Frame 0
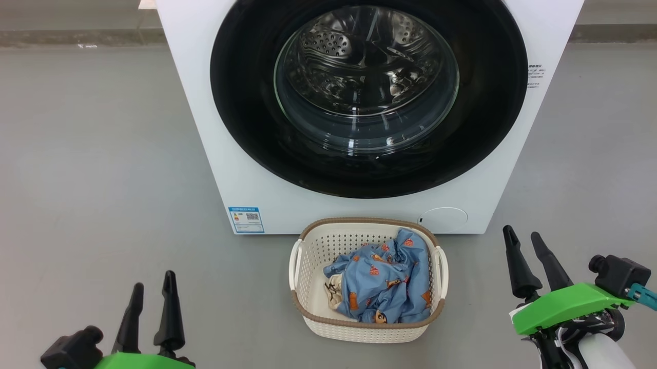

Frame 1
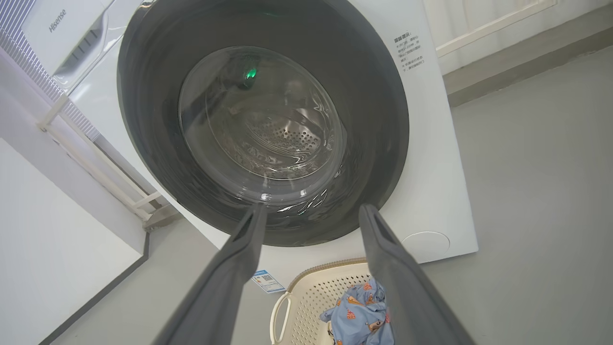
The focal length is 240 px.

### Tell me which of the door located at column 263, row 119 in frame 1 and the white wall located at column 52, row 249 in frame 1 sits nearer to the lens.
The nearer to the camera, of the door located at column 263, row 119 in frame 1 and the white wall located at column 52, row 249 in frame 1, is the door.

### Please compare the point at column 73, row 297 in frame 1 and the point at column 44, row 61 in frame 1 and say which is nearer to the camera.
Comparing how far the point at column 73, row 297 in frame 1 and the point at column 44, row 61 in frame 1 are from the camera, the nearer is the point at column 44, row 61 in frame 1.

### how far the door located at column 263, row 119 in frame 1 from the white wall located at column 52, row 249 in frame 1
The distance from the door located at column 263, row 119 in frame 1 to the white wall located at column 52, row 249 in frame 1 is 61.7 in.

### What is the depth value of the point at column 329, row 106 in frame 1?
The point at column 329, row 106 in frame 1 has a depth from the camera of 14.7 in.

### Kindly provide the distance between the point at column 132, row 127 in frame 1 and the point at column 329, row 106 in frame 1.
Between the point at column 132, row 127 in frame 1 and the point at column 329, row 106 in frame 1, the distance is 13.3 in.

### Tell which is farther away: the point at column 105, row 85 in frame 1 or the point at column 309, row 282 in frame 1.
Depth comparison of the point at column 105, row 85 in frame 1 and the point at column 309, row 282 in frame 1: the farther is the point at column 309, row 282 in frame 1.

